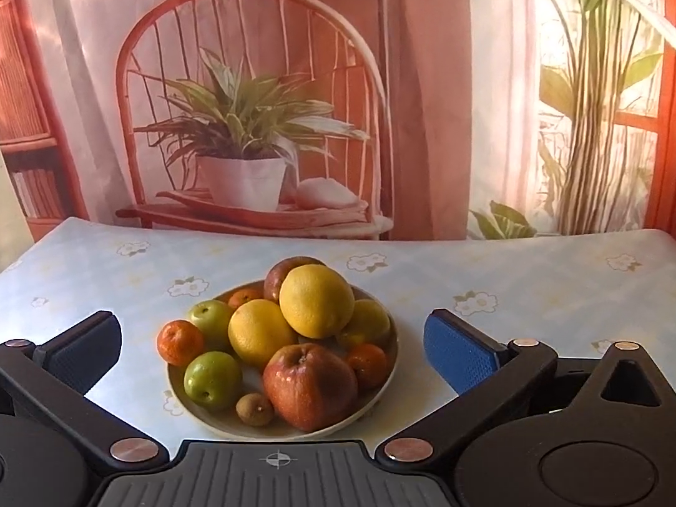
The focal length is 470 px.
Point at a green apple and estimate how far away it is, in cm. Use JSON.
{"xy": [213, 380], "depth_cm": 33.1}
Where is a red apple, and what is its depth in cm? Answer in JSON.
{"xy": [309, 385], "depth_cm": 29.8}
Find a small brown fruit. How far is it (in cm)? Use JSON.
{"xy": [254, 409], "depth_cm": 31.8}
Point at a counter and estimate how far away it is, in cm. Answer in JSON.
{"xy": [574, 299], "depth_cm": 38.9}
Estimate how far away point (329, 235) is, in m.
0.686
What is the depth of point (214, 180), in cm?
70.8
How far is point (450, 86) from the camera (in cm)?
54.8
